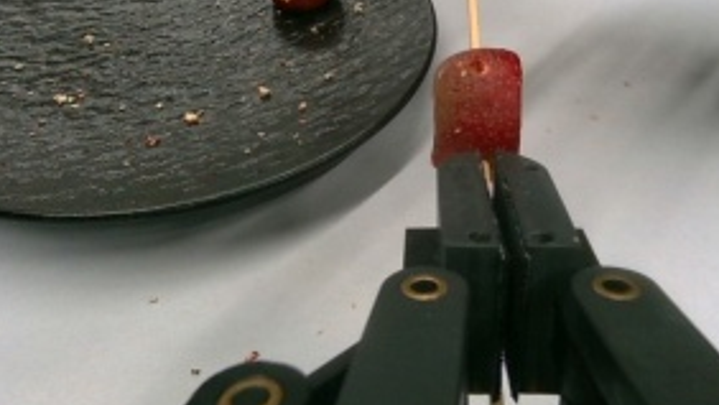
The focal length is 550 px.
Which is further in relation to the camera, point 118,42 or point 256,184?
point 118,42

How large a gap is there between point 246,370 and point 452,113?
57mm

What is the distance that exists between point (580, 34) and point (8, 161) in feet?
0.776

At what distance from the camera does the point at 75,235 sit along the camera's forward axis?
18.1cm

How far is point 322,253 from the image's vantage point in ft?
0.572

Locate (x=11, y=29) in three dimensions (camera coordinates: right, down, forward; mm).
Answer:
(-134, -68, 228)

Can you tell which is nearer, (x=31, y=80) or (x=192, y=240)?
(x=192, y=240)

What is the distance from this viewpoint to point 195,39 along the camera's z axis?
0.232 metres

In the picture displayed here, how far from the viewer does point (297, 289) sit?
16.7cm

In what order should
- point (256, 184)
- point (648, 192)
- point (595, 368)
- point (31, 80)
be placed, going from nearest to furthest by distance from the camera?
point (595, 368), point (256, 184), point (648, 192), point (31, 80)

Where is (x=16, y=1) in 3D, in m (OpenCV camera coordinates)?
(-0.139, -0.083, 0.239)

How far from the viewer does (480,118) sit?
9.8 cm

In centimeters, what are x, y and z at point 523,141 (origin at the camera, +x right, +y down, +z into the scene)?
(6.4, -2.4, 20.7)

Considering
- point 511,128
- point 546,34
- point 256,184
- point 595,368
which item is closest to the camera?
point 595,368

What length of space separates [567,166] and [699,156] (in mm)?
56

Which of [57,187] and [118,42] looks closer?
[57,187]

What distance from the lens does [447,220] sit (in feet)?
0.268

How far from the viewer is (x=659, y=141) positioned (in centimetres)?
20.6

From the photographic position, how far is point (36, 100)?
8.02 inches

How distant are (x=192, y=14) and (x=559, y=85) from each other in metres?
0.162

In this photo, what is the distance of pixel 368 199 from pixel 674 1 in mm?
221

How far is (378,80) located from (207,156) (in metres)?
0.065

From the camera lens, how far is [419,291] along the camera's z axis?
72mm
